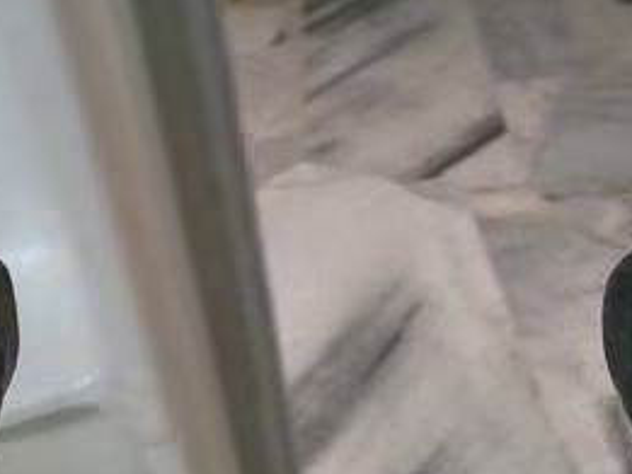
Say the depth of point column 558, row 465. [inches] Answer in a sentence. Point column 558, row 465 appears at a camera distance of 40.3 in.
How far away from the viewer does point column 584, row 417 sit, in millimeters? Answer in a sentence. From the lens, point column 584, row 417 is about 1069 mm away.
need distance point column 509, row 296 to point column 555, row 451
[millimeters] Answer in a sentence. A straight line from point column 509, row 296 to point column 555, row 451 would be 237 mm long.
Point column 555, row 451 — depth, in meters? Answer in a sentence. The z-distance from the camera to point column 555, row 451 is 1.037 m.
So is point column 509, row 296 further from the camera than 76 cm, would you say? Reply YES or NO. YES
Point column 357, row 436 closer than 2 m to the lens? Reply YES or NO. YES
